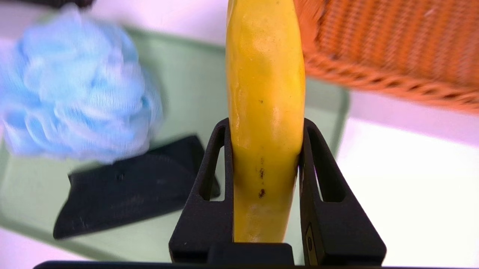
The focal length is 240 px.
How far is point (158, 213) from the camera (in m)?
0.240
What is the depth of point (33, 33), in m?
0.197
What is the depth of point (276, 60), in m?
0.088
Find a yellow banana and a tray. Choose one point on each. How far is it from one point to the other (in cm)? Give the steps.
Yellow banana: at (265, 62), depth ≈ 8.8 cm
Tray: at (185, 62), depth ≈ 27.9 cm
Offset in the image plane ≈ 9.4 cm
Depth offset = 27.9 − 8.8 = 19.1 cm
Distance = √(offset in the image plane² + depth offset²) = √(9.4² + 19.1²) = 21.3 cm
